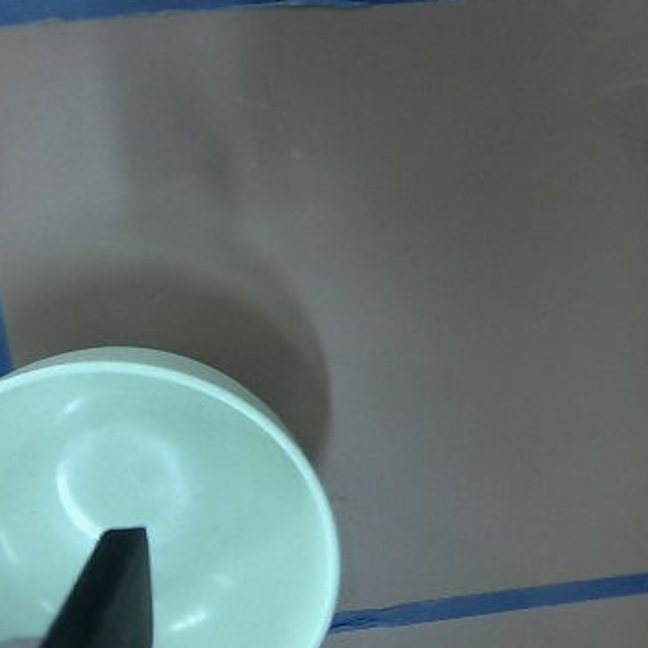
How far does the arm still need to advance before the fingertips are even with the green bowl @ (x=186, y=510)?
Answer:
14 centimeters
Tell me which way, left or right, the TCP should go for the green bowl @ (x=186, y=510).
Answer:
left
